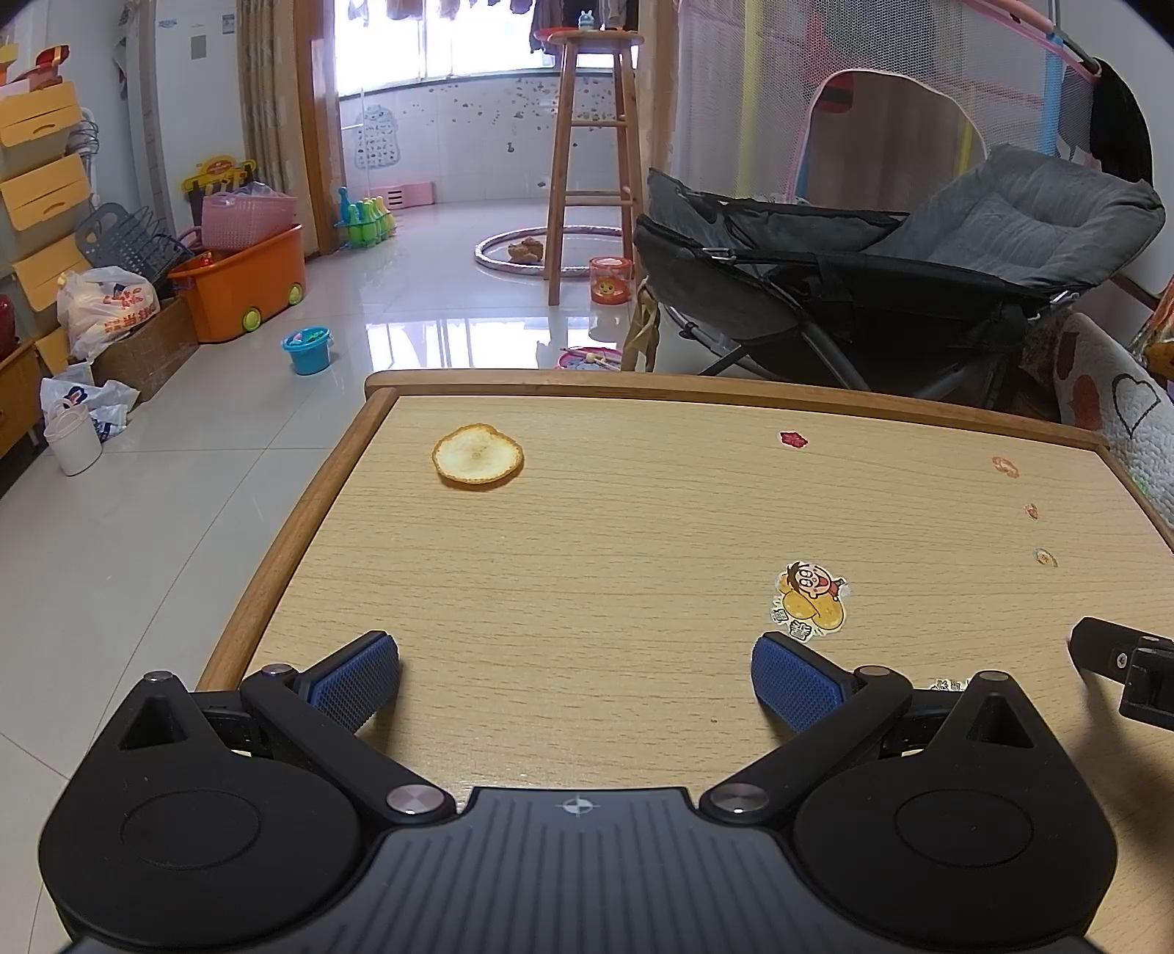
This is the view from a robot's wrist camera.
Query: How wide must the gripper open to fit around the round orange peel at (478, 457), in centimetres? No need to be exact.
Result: 4 cm.
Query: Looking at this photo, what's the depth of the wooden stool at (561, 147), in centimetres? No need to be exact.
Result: 147 cm.
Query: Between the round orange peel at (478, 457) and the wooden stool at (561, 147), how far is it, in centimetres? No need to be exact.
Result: 166 cm.
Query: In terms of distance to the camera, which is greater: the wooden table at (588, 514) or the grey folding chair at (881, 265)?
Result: The grey folding chair.
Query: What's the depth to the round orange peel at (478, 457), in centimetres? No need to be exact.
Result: 24 cm.
